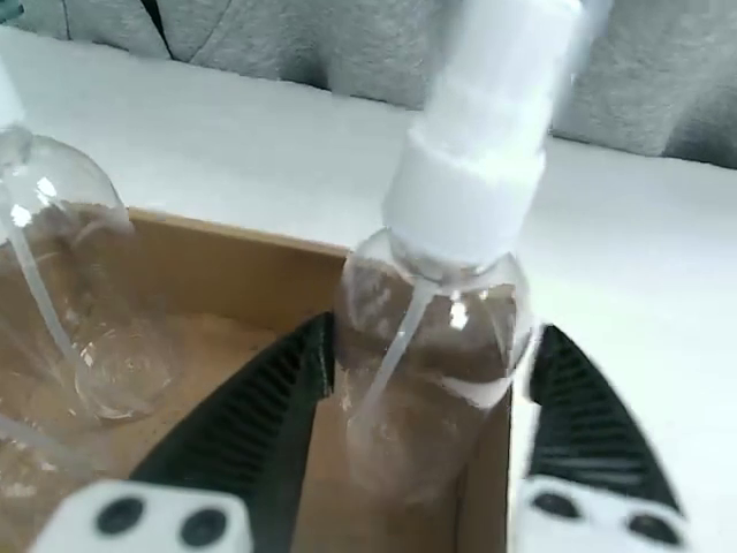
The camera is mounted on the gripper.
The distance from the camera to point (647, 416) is 195 millimetres.
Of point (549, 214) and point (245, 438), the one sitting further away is point (549, 214).
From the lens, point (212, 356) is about 198 millimetres away.
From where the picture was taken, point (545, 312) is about 223 millimetres away.
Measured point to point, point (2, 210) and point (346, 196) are 157 millimetres apart.
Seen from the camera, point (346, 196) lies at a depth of 263 millimetres.
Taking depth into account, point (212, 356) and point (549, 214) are 174 millimetres apart.
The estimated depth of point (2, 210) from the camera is 126 millimetres.
